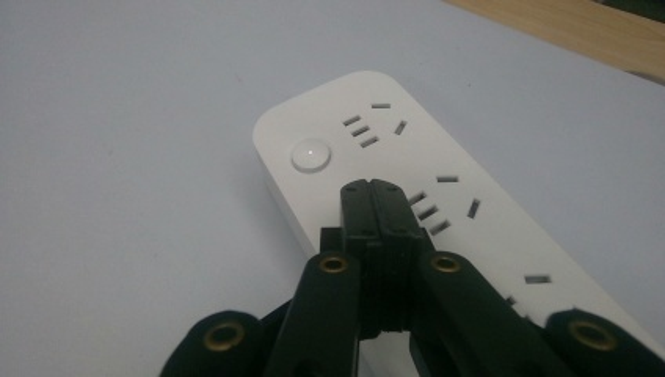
Does the round button at pixel [311, 155] surpass 3 cm in width? Write 1 for yes and 0 for no. 0
